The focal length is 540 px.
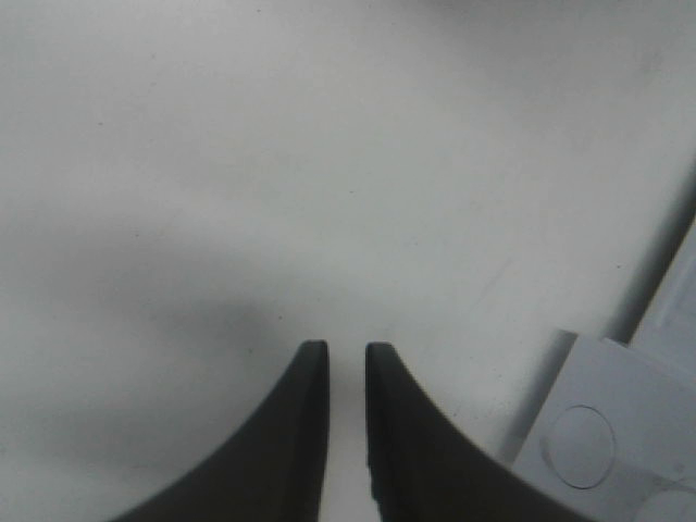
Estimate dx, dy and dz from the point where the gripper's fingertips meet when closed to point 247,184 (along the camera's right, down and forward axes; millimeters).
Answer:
(-38, -52, 80)

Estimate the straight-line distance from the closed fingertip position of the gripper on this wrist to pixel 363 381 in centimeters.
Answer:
12.7

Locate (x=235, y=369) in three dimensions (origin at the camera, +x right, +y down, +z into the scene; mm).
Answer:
(-45, 52, 218)

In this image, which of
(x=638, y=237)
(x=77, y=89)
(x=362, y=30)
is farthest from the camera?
(x=638, y=237)

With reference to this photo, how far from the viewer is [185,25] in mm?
179

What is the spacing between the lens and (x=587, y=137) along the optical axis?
0.839ft

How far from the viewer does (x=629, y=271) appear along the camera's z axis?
0.288 m

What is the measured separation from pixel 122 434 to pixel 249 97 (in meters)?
0.135

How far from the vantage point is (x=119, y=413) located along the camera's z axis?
0.204 metres

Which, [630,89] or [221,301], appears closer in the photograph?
[221,301]

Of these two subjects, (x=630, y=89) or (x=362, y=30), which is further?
(x=630, y=89)

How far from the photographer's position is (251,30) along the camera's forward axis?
0.615 feet

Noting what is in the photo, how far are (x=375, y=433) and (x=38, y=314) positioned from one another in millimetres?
139

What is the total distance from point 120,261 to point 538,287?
190 mm

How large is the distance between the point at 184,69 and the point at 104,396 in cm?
12.1

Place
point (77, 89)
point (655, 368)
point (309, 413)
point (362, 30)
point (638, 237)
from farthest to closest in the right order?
point (638, 237), point (655, 368), point (362, 30), point (77, 89), point (309, 413)

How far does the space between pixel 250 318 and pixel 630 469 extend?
168 mm

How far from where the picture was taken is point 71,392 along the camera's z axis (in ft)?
0.644

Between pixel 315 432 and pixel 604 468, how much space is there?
198mm

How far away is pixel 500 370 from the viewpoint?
272 mm

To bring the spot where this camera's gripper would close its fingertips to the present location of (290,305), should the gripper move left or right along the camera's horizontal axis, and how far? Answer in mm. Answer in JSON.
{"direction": "left", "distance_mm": 24}

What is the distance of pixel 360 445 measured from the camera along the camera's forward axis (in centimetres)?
25.1

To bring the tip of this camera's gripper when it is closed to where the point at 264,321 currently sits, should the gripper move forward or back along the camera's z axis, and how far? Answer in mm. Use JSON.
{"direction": "forward", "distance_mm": 97}

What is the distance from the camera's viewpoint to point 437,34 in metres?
0.214

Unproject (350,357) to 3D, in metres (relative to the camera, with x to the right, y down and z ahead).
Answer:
(0.001, 0.051, 0.237)

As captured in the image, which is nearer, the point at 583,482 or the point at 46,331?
the point at 46,331

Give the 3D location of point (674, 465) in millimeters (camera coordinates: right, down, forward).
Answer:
(126, 88, 212)
